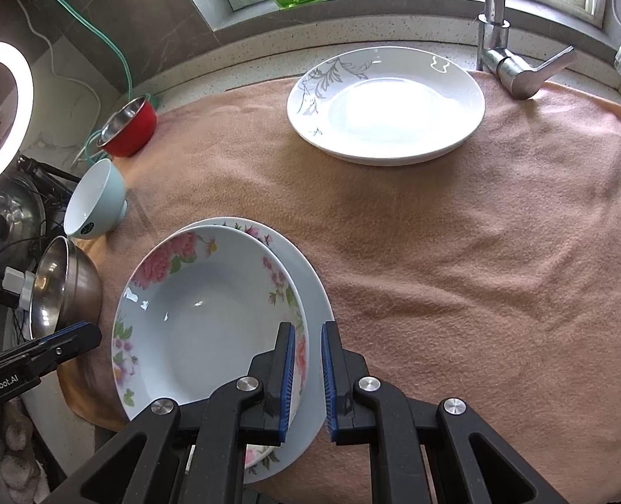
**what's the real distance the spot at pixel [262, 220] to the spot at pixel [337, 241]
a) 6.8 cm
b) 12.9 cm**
a

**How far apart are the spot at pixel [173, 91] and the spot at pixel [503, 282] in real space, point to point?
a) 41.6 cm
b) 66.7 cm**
b

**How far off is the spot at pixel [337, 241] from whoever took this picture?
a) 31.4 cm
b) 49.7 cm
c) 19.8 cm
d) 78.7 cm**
c

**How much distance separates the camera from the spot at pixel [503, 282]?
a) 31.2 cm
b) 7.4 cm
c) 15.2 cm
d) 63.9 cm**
c

